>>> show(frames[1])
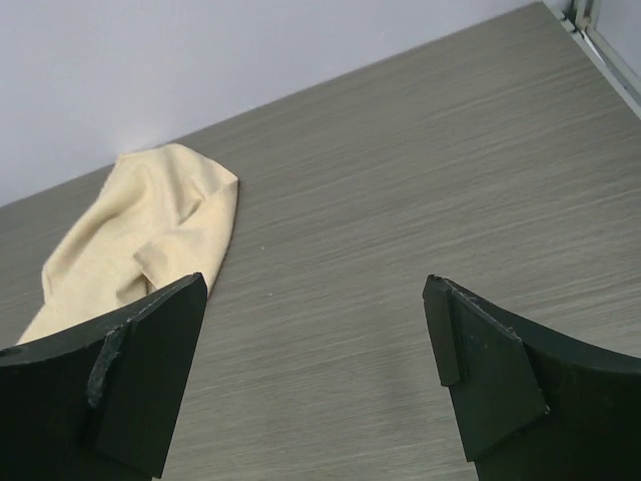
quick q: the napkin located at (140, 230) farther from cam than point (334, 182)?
yes

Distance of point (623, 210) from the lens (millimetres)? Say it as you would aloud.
three hundred fifty-two millimetres

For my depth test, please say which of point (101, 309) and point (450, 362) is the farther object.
point (101, 309)

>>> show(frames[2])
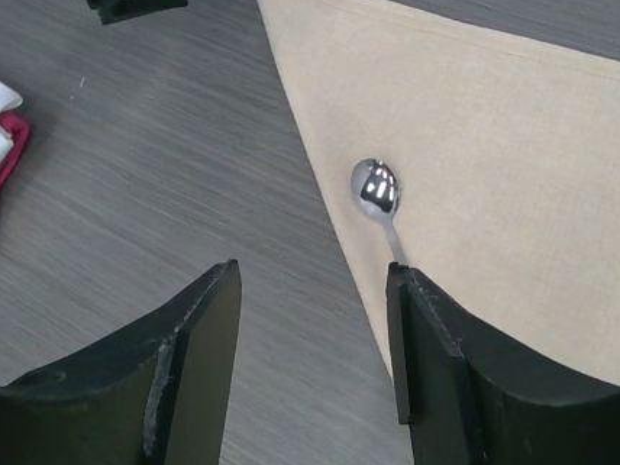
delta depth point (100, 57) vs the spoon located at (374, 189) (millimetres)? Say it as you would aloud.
one hundred twenty-four millimetres

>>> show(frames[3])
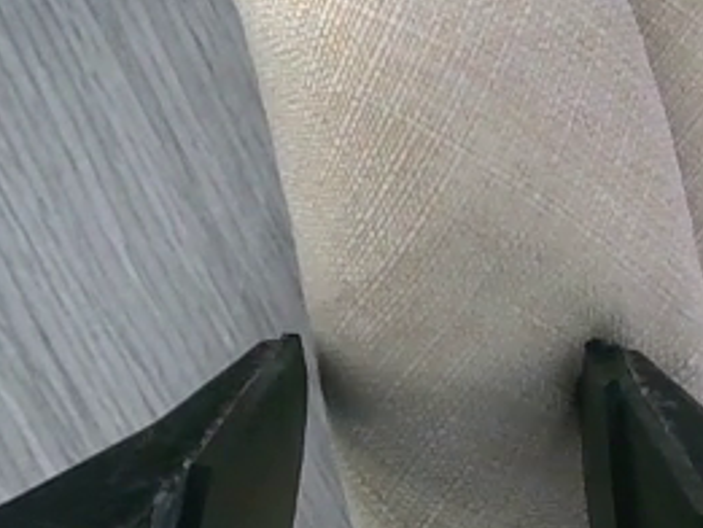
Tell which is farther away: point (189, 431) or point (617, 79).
point (617, 79)

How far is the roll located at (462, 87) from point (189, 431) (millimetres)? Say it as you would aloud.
fifty-one millimetres

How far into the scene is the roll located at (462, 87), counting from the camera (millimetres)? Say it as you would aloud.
one hundred twenty-six millimetres

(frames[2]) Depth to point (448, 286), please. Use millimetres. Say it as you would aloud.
four hundred fourteen millimetres

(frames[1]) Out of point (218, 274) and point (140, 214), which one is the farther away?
point (140, 214)

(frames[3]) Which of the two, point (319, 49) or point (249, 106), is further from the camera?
point (249, 106)

